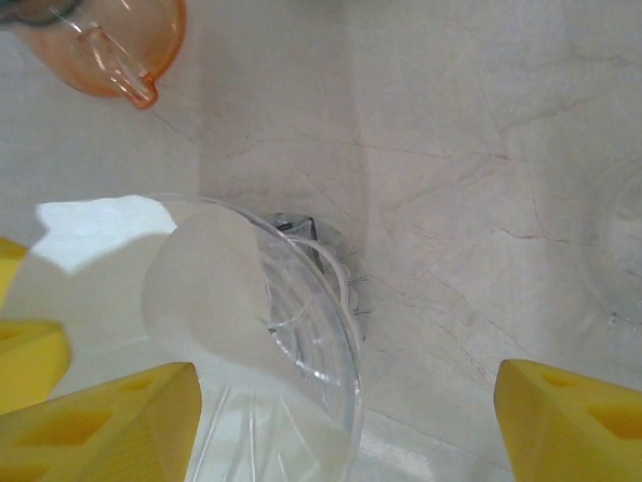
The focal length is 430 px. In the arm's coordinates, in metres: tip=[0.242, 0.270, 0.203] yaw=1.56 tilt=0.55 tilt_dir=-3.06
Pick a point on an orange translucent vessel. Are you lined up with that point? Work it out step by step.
Orange translucent vessel: pixel (123, 9)
Going straight down, the gripper lands at: (360, 302)
Error right in the image ≈ -0.164 m
Error up in the image ≈ 0.207 m
Image right, in the arm's axes = (cos(yaw), sin(yaw)) = (cos(1.56), sin(1.56)) = (0.011, 1.000)
Image up, in the arm's axes = (-sin(yaw), cos(yaw)) = (-1.000, 0.011)
Move = error right * image right + error up * image up = -0.164 * (0.011, 1.000) + 0.207 * (-1.000, 0.011) = (-0.209, -0.162) m
New position = tip + move = (0.242, 0.270) + (-0.209, -0.162) = (0.033, 0.108) m
Length of the move = sqrt((-0.209)^2 + (-0.162)^2) = 0.264 m
Lined up (within 0.02 m)? 0.264 >= 0.02, so no
